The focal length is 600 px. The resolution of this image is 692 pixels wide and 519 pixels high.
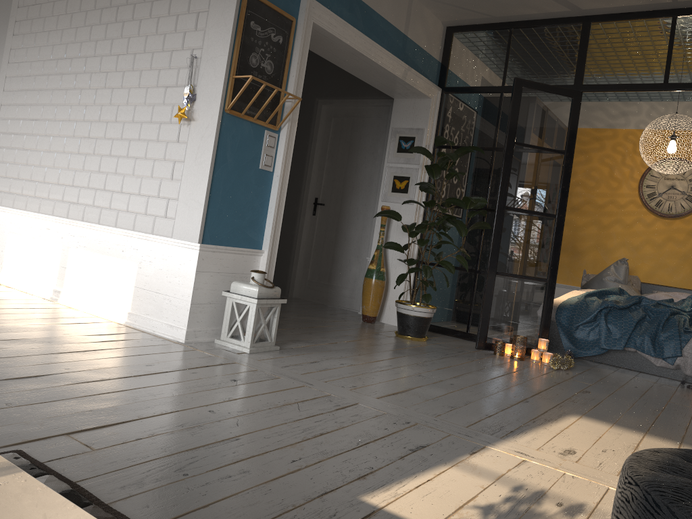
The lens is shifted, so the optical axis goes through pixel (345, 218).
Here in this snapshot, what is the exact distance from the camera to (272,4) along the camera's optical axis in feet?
12.6

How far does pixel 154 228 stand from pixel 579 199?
5.72m

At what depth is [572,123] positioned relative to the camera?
5.15 m

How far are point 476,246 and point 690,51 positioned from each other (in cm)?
234

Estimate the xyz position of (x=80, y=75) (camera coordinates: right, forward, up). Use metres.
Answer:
(-1.97, 4.43, 1.06)

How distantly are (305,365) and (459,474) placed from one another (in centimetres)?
147

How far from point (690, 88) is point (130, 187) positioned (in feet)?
14.1

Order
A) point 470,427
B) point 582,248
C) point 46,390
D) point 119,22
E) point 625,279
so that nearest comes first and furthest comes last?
point 46,390 < point 470,427 < point 119,22 < point 625,279 < point 582,248

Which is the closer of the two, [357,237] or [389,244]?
[389,244]

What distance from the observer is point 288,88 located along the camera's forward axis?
4.07 m

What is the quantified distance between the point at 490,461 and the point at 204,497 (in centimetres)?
115

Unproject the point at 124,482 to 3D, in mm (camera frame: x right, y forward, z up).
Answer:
(-612, 1647, -728)

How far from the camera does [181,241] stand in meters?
3.63

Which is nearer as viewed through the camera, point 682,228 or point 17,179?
point 17,179

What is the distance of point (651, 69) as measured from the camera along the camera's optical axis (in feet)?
16.1

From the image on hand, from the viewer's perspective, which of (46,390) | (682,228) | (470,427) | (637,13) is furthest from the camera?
(682,228)

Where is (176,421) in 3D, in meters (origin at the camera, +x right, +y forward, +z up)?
(-0.62, 2.19, -0.74)

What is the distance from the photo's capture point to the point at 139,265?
386cm

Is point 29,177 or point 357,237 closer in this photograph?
point 29,177

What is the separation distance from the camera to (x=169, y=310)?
12.0 ft

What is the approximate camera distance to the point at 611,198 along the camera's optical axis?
293 inches

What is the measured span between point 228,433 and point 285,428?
0.25m

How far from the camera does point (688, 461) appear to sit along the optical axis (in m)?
1.51
